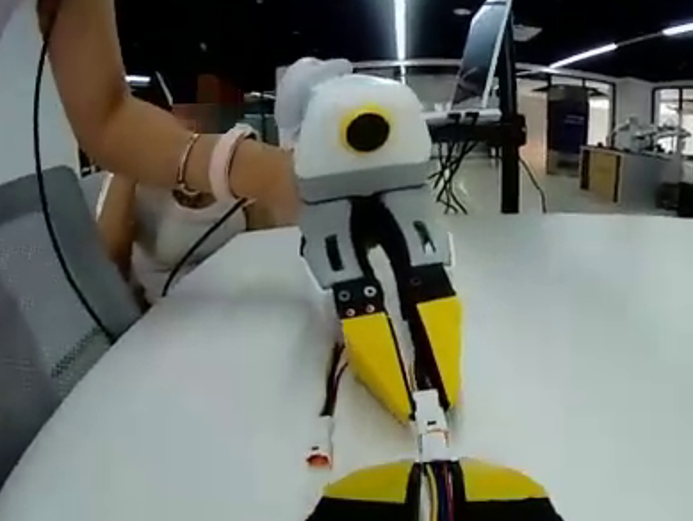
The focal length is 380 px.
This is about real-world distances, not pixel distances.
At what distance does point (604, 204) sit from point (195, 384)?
471.0 cm

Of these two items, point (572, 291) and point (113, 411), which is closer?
point (113, 411)

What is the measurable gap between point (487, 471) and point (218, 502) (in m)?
0.11

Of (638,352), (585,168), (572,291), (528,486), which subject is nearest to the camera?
(528,486)

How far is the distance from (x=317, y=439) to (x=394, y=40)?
18.380ft

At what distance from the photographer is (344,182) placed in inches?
8.14

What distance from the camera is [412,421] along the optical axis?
0.16m

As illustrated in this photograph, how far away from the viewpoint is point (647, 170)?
3.43 m

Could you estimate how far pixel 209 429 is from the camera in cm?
17.3

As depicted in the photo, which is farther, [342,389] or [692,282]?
[692,282]

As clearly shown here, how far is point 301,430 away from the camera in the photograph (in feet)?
0.55

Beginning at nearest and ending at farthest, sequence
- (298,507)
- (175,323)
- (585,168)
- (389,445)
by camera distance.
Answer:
(298,507), (389,445), (175,323), (585,168)

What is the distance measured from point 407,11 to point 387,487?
491.6cm

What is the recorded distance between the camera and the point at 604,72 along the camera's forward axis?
14.297 ft

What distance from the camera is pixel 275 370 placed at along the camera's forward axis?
21.9 centimetres

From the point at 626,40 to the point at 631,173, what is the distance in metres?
2.04

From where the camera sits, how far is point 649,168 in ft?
11.23

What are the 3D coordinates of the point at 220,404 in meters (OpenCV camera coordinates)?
(-0.074, 0.077, 0.192)

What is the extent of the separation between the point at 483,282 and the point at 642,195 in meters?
4.83

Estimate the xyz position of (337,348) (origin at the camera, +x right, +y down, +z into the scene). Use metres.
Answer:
(-0.006, 0.055, 0.234)

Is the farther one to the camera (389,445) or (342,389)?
(342,389)

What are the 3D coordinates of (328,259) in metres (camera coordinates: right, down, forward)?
(-0.010, -0.001, 0.206)

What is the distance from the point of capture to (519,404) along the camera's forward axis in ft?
0.53
